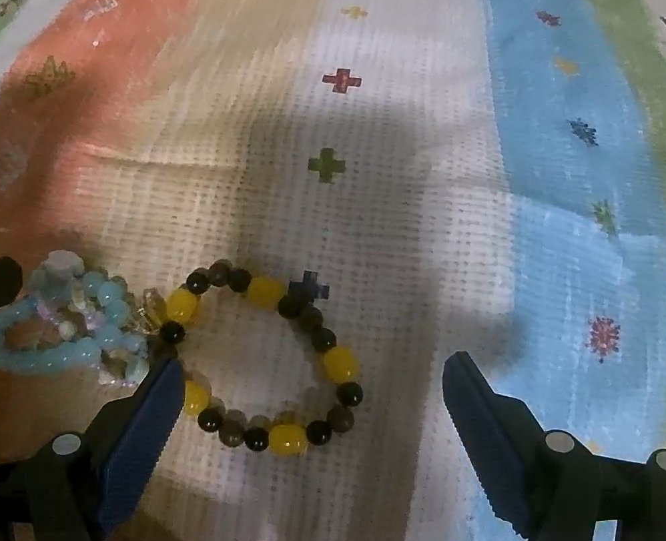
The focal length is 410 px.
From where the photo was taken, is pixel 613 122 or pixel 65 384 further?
pixel 613 122

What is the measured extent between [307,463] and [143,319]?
88 millimetres

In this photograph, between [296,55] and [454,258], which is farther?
[296,55]

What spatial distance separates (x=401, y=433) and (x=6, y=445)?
17.8cm

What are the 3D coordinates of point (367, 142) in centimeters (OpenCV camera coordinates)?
(1.6, -6.0, 18.5)

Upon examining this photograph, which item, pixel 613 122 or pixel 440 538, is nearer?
pixel 440 538

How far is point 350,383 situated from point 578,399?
0.10m

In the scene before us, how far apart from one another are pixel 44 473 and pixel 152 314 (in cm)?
10.3

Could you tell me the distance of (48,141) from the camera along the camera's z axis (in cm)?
18.3

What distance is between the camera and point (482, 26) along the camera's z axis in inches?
8.64

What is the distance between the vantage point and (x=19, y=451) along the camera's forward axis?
0.13 meters

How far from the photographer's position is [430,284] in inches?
6.38

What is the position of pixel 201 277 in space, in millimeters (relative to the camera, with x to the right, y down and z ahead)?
(-54, 3, 164)

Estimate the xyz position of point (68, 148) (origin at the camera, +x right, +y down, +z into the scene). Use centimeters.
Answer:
(-14.3, -6.6, 18.3)

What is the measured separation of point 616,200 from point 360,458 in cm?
18.2

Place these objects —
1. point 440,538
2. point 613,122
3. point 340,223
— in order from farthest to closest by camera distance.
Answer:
point 613,122 > point 340,223 > point 440,538

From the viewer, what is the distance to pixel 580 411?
0.15m

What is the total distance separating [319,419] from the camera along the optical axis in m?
0.15

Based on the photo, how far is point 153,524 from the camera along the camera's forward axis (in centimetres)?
13.2

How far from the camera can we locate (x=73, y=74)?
0.20 m

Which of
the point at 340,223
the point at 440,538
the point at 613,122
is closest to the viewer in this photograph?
the point at 440,538

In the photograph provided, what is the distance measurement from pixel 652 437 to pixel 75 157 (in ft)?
1.08

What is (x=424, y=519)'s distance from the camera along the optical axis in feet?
0.44
